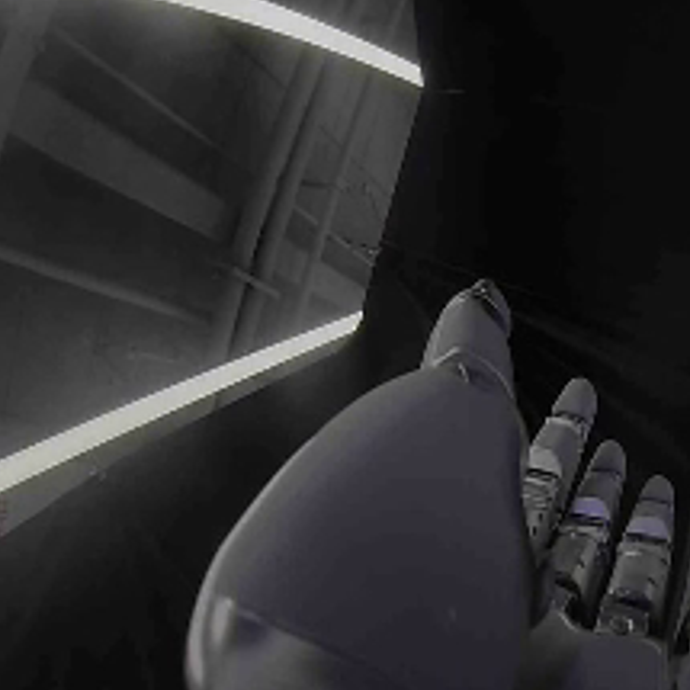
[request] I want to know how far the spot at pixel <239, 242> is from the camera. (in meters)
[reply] Around 2.314 m.
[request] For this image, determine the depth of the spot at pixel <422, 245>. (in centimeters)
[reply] About 151.3 cm.
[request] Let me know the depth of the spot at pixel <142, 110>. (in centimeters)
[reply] That's 189.6 cm.
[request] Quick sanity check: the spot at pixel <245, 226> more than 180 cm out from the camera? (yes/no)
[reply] Yes
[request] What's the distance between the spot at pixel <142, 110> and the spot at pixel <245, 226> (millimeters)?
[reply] Estimated: 716 mm.
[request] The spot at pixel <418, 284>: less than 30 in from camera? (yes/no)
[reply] No
